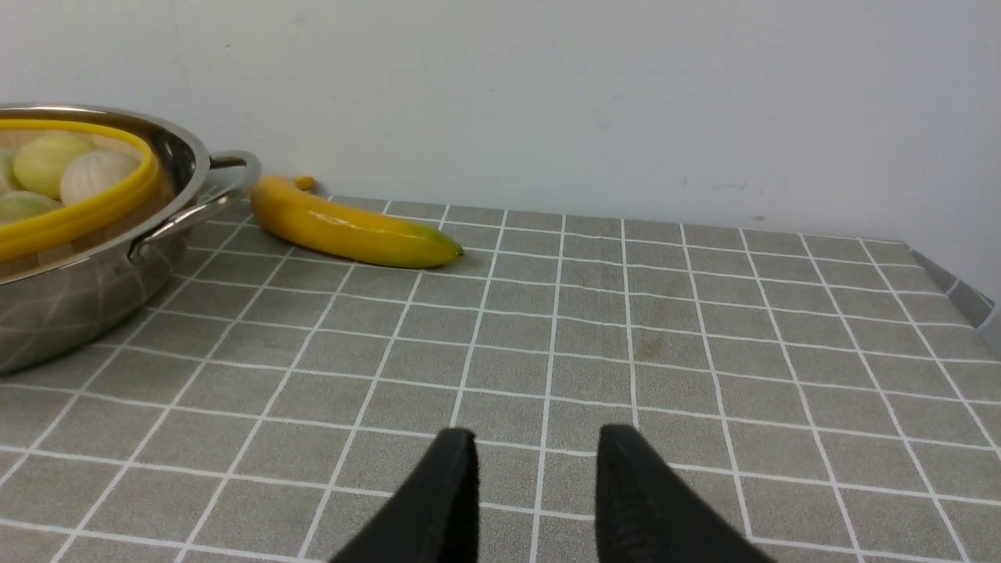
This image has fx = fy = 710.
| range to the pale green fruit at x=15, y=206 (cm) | 38.4 |
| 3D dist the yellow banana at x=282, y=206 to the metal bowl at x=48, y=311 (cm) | 16.6 |
